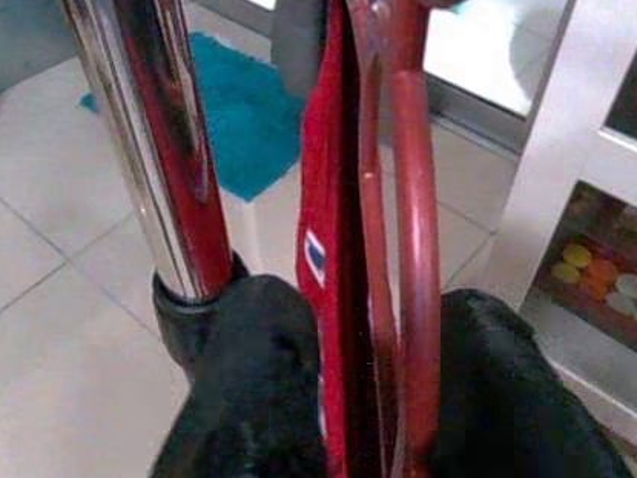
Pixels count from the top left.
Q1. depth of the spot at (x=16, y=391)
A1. 91.9 centimetres

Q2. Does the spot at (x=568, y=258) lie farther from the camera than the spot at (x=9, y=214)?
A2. No

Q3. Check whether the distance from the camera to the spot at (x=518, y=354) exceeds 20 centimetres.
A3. No

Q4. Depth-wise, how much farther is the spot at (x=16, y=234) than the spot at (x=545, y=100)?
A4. 52.5 centimetres

